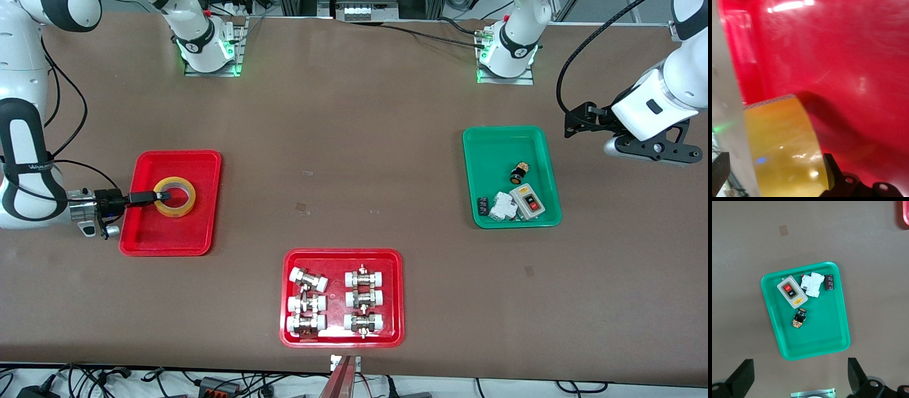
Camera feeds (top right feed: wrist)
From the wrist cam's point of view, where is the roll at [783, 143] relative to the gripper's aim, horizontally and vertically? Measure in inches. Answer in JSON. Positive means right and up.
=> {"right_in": 0.2, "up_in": 1.2}
